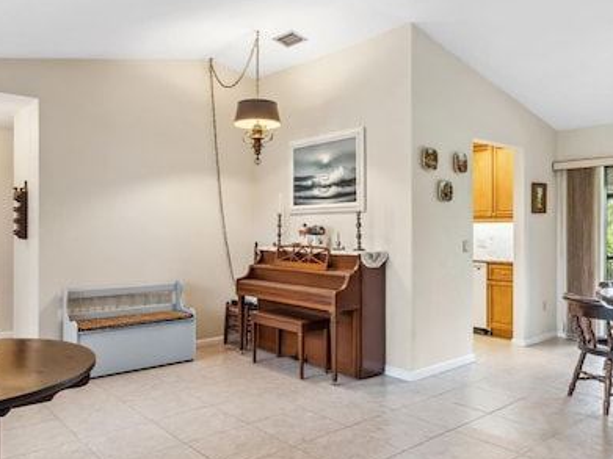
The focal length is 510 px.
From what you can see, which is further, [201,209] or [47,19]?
[201,209]

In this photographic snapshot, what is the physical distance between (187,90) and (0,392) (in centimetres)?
444

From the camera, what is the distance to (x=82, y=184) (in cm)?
481

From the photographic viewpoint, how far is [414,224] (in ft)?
14.5

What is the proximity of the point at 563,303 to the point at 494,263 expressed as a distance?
3.29ft

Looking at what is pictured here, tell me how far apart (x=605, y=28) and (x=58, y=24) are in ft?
13.7

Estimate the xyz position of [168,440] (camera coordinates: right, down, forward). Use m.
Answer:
(-0.84, 1.29, 3.08)

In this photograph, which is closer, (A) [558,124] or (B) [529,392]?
(B) [529,392]

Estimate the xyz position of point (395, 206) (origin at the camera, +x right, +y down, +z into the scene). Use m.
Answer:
(0.77, -0.20, 4.50)

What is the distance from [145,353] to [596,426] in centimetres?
360

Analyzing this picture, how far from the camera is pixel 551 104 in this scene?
18.2ft

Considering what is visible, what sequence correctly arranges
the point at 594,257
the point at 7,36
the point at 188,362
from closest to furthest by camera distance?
the point at 7,36 < the point at 188,362 < the point at 594,257

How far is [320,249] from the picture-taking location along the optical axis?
4.79m

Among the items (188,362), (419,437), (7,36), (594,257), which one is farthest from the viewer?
(594,257)

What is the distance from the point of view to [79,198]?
4794 mm

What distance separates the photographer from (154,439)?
3106 millimetres

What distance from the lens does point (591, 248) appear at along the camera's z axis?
19.3ft

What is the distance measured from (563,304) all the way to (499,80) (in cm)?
283

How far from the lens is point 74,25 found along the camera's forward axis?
3891 millimetres

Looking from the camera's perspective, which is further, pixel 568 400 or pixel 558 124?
pixel 558 124

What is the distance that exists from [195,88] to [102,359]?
2.96 m

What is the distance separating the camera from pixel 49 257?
462 centimetres

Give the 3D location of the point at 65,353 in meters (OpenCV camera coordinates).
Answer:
(-0.96, 0.50, 2.02)
